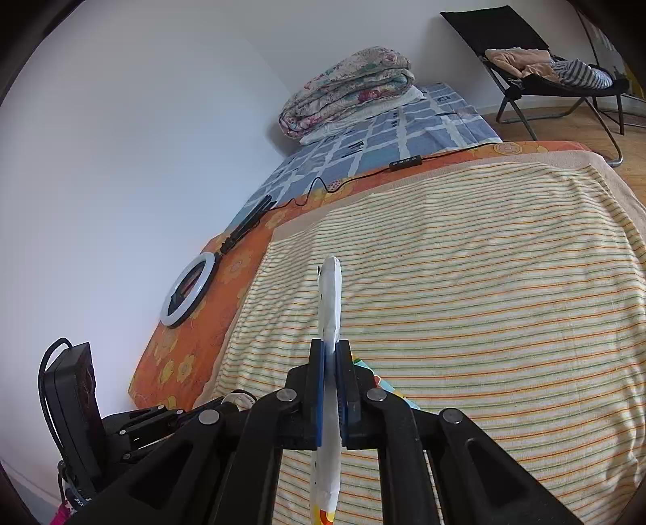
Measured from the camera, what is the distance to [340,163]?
70.3 cm

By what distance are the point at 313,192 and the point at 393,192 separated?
28.3 cm

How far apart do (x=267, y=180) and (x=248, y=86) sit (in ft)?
2.225

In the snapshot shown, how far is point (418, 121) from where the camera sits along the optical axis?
2.083 feet

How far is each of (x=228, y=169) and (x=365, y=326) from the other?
3.377 ft

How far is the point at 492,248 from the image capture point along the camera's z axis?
213mm

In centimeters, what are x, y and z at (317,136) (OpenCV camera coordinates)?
(-4.2, -73.6, 111.6)

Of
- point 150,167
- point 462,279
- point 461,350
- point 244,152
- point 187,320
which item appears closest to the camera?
point 461,350

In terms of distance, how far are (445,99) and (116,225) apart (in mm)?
1291

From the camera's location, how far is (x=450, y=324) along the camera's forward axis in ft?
0.642

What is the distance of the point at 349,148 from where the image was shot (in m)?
0.780

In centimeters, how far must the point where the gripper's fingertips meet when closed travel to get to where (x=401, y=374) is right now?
10.0

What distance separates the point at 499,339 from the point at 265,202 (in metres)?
0.644

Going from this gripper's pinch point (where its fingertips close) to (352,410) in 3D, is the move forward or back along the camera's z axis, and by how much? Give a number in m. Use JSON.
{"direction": "back", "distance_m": 0.056}

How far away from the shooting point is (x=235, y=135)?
3.316 feet

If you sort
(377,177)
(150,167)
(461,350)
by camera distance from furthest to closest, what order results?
1. (150,167)
2. (377,177)
3. (461,350)

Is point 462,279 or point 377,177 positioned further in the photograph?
point 377,177

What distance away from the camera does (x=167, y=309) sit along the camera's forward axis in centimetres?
62.4

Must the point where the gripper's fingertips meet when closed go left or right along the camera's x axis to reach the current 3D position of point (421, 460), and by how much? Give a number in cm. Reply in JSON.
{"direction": "right", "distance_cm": 2.3}

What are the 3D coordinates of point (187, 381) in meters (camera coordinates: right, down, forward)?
(-0.248, 0.183, 0.372)

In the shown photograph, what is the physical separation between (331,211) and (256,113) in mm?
1167

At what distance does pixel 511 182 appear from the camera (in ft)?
0.793

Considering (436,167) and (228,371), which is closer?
(228,371)

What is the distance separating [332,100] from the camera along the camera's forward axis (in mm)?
970

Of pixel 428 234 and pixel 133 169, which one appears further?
pixel 133 169

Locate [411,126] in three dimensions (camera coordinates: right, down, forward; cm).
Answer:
(27.1, -48.7, 64.0)

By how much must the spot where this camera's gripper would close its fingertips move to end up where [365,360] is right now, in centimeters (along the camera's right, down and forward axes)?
(3.6, 3.8, 9.2)
